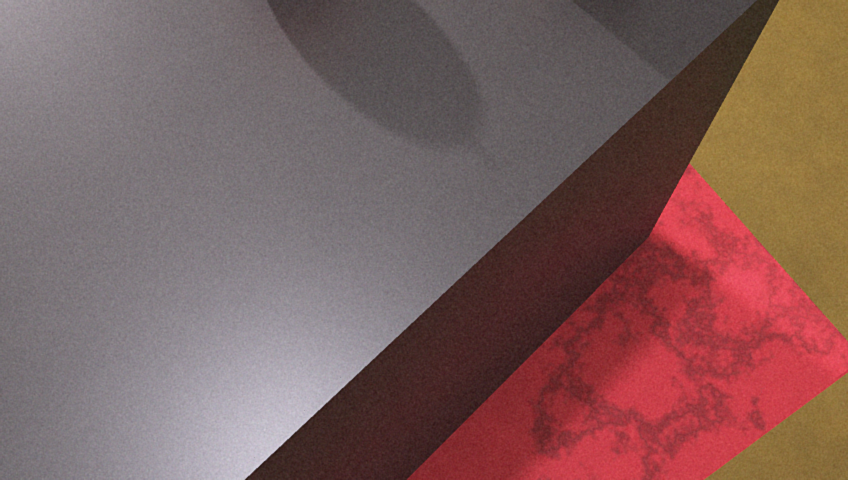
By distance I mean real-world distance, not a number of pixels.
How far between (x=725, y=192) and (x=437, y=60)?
1229 millimetres

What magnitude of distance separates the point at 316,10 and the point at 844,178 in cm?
136.1

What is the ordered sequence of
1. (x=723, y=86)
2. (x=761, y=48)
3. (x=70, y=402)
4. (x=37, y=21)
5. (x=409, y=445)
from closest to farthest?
(x=70, y=402)
(x=37, y=21)
(x=723, y=86)
(x=409, y=445)
(x=761, y=48)

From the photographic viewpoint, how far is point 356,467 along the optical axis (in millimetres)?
553

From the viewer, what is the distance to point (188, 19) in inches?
18.94

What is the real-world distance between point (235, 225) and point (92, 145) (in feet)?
0.272

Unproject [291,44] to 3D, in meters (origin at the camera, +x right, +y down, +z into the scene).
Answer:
(-0.067, -0.098, 0.475)

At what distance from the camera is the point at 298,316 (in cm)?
41.7

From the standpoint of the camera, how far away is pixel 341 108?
46.0 centimetres

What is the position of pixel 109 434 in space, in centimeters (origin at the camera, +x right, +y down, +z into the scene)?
(-13.2, 8.1, 39.5)

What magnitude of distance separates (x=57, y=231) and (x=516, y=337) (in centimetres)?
33.8

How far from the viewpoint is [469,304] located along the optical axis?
1.566ft

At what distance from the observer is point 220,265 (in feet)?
1.399

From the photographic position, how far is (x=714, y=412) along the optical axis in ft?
2.531

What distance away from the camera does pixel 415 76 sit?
46.8 centimetres

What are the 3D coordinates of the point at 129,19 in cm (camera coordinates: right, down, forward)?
(-15.0, -11.2, 48.1)

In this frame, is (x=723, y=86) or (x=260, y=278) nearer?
(x=260, y=278)

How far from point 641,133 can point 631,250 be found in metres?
0.319

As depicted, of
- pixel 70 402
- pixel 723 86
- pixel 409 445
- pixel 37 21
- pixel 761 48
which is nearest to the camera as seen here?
pixel 70 402

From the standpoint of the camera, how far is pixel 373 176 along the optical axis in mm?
445

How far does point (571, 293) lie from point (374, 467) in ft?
0.702

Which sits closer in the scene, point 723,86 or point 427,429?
point 723,86
